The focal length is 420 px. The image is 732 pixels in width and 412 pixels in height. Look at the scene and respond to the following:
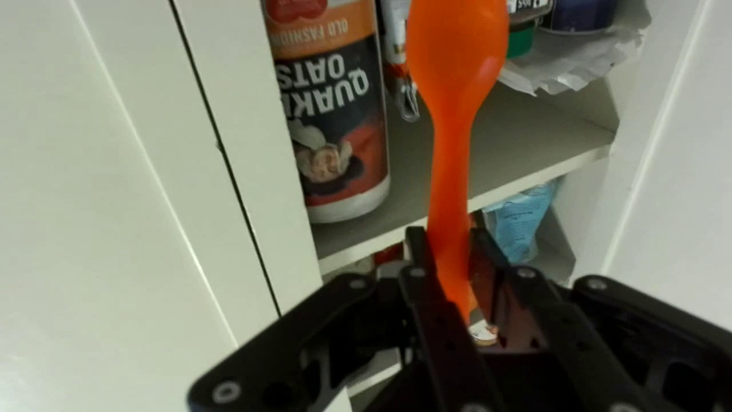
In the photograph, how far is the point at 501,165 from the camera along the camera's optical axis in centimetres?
50.5

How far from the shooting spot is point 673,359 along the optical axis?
10.0 cm

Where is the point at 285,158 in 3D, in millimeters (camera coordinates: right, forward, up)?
(-61, 308, 36)

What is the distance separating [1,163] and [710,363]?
319mm

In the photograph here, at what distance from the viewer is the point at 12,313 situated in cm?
28.5

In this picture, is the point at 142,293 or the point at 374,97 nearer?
the point at 142,293

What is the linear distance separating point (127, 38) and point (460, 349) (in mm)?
237

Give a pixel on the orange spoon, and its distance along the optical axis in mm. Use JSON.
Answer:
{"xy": [451, 125], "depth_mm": 167}

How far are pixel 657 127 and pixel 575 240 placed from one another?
24.4 cm

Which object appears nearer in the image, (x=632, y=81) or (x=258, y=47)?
(x=258, y=47)

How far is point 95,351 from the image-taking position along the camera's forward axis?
1.086ft

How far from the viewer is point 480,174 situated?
0.494 metres

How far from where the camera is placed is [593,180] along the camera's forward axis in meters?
0.589

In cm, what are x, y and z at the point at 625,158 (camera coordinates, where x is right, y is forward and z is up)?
(32.0, 52.5, 6.2)

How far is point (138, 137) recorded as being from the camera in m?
0.255

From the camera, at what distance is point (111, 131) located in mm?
248

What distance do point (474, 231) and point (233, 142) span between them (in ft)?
0.614

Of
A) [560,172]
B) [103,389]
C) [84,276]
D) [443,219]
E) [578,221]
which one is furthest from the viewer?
[578,221]
